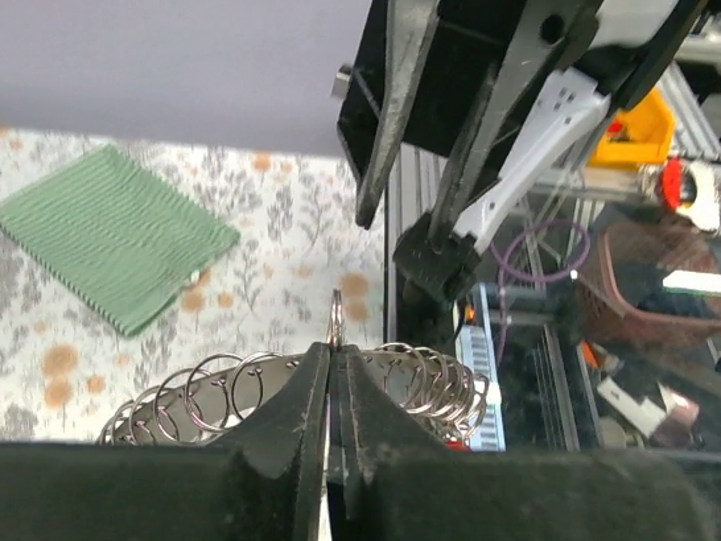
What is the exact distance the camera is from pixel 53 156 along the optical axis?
0.744 m

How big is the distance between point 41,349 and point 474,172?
1.894 feet

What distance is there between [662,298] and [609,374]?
0.166 m

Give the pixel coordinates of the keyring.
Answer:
[225, 391]

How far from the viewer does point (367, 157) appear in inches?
7.50

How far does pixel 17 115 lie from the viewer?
81.1 centimetres

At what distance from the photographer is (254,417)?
87mm

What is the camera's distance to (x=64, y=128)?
32.61 inches

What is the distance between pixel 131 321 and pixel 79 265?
11.4 cm

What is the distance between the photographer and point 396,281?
663 mm

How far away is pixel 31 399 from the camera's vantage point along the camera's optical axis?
527mm

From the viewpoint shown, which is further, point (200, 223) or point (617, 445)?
point (200, 223)

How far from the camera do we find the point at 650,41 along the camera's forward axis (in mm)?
465

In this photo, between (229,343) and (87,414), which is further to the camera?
(229,343)

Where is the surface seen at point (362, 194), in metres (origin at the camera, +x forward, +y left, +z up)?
(0.159, 0.000, 0.023)

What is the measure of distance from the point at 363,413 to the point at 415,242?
0.465 metres

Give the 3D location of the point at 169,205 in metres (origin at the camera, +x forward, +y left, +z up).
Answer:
(0.695, 0.261, 0.089)
